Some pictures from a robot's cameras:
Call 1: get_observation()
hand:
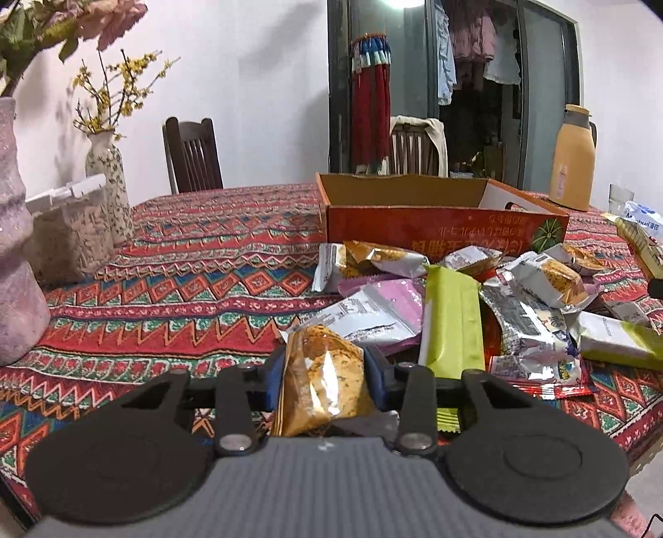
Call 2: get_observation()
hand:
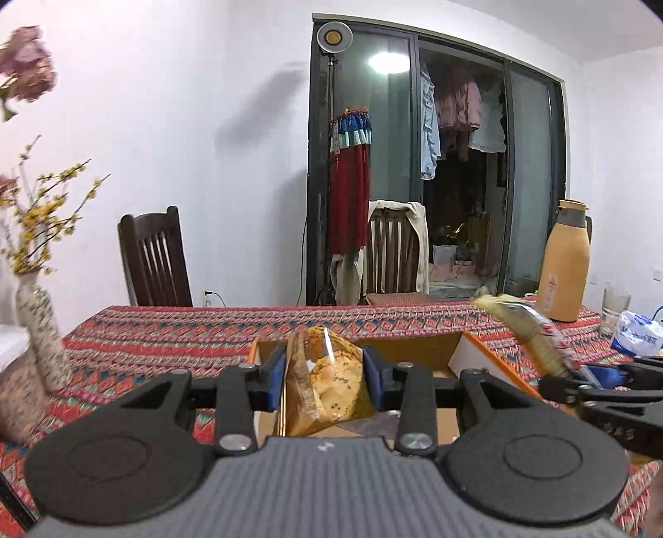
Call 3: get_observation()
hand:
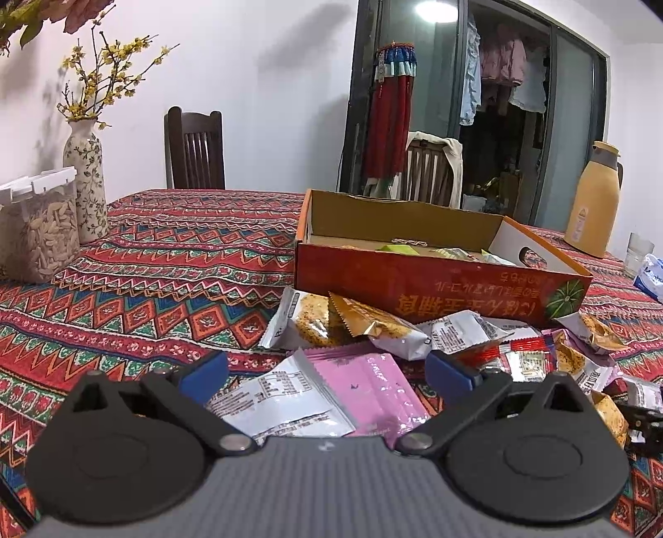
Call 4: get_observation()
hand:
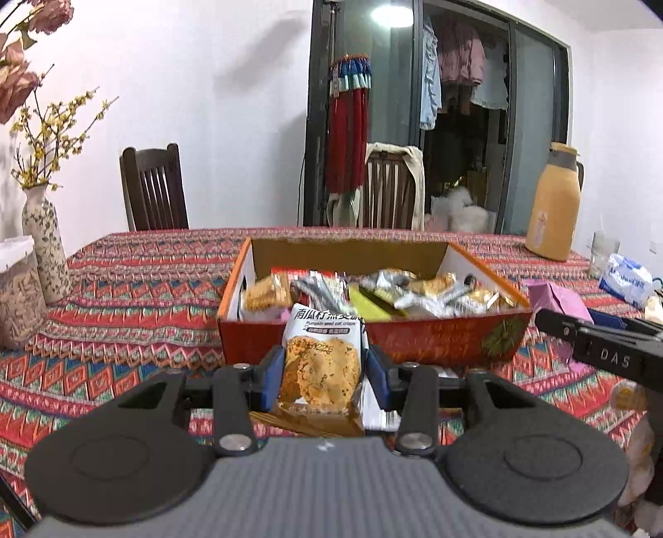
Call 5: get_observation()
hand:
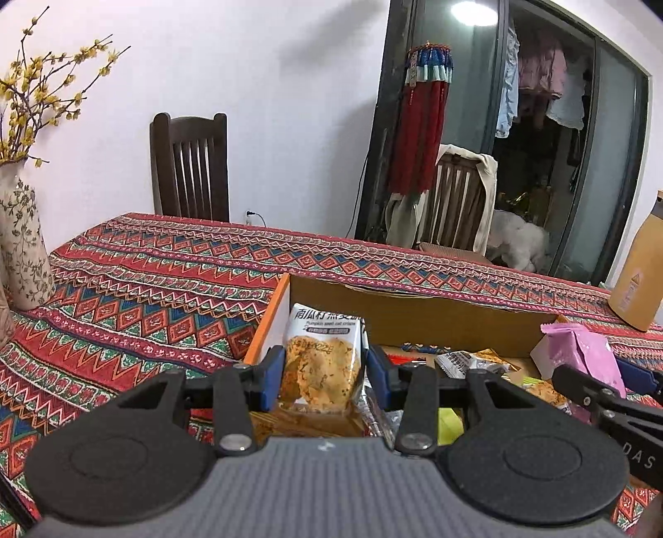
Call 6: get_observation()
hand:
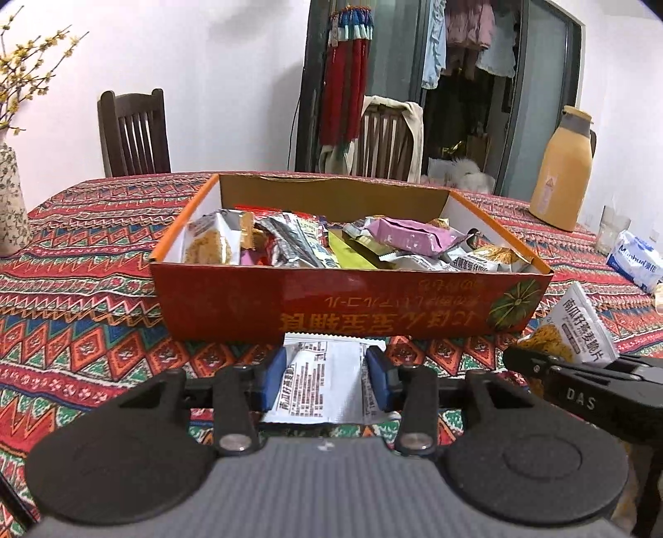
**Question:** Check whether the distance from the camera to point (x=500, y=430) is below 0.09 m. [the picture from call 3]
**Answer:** Yes.

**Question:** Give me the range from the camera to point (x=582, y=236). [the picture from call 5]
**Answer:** Approximately 1.870 m.

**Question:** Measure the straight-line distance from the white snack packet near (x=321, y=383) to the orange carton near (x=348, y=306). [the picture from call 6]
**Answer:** Approximately 0.087 m.

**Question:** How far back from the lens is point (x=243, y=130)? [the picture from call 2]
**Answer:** Approximately 1.751 m.

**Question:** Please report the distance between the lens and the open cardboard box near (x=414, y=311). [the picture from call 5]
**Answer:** Approximately 0.307 m.

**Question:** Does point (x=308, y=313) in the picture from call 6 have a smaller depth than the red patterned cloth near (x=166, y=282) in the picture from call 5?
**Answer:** Yes.

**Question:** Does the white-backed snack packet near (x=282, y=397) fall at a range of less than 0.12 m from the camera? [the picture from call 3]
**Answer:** No.

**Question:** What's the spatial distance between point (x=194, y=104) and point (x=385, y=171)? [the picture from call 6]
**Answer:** Approximately 1.152 m.

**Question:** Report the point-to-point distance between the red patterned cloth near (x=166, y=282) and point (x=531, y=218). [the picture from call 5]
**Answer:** Approximately 4.054 m.

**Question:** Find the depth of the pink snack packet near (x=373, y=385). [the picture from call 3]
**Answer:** Approximately 0.178 m.

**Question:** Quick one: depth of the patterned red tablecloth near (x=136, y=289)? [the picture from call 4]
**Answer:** Approximately 0.429 m.

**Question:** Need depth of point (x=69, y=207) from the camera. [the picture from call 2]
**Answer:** Approximately 0.503 m.

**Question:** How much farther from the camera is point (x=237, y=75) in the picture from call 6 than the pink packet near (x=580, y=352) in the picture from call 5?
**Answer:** 1.377 m.

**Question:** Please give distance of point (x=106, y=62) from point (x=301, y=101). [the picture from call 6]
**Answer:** Approximately 1.259 m.

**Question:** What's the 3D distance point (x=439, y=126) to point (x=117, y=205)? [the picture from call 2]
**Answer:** Approximately 2.993 m.

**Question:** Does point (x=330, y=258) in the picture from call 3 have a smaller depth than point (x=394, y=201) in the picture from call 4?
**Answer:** Yes.

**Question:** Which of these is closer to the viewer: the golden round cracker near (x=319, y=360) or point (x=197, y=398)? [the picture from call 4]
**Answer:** Point (x=197, y=398).

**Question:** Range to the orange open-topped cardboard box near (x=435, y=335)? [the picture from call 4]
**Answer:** Approximately 0.279 m.

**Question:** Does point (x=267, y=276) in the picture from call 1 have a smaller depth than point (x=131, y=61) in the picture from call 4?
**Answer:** Yes.

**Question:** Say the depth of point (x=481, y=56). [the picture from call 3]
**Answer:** Approximately 2.217 m.

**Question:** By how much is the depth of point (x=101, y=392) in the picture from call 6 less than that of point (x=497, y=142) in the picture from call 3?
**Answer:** 3.071 m.

